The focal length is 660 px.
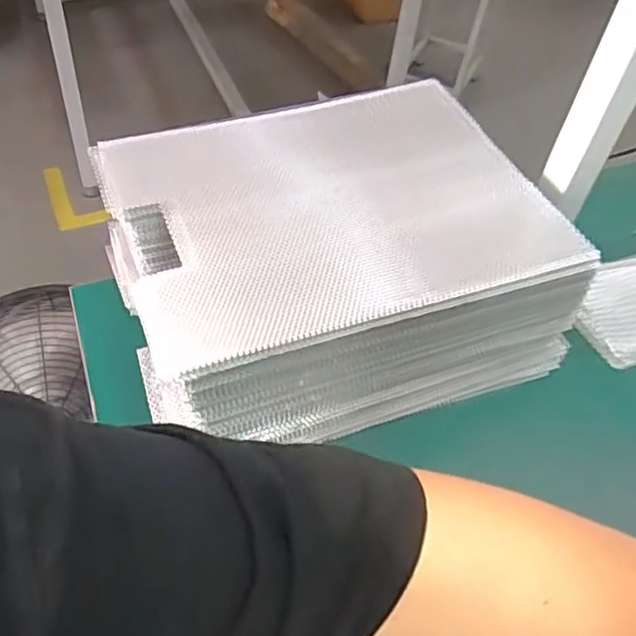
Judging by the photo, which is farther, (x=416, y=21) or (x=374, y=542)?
(x=416, y=21)

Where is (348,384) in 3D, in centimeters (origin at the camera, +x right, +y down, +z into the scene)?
(2.2, 5.0, 51.7)

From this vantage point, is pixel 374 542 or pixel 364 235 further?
pixel 364 235

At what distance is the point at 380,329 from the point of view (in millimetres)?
475

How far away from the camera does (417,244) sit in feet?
1.837

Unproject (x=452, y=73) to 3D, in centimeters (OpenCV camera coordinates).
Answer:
(42.5, -78.8, 214.8)

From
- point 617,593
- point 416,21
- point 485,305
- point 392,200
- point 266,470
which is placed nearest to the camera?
point 266,470

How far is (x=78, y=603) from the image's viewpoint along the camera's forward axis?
0.214 meters

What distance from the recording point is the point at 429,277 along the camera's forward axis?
563 mm

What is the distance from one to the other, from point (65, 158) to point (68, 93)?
21.9 centimetres

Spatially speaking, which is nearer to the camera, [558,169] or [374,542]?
[374,542]

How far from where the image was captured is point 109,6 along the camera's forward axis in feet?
7.162

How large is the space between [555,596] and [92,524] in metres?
0.190

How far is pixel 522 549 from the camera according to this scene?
29.1cm

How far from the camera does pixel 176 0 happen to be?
2456mm

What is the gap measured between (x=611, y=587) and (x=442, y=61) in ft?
6.731

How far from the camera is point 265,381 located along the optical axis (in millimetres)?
469

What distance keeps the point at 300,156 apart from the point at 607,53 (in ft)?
0.806

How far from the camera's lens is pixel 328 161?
57.9cm

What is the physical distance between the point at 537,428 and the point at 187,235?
0.332 meters

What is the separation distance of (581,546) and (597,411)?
0.316 metres

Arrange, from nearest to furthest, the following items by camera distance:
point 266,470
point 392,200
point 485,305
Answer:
point 266,470
point 485,305
point 392,200

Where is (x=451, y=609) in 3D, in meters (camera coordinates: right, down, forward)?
(0.053, 0.119, 0.285)
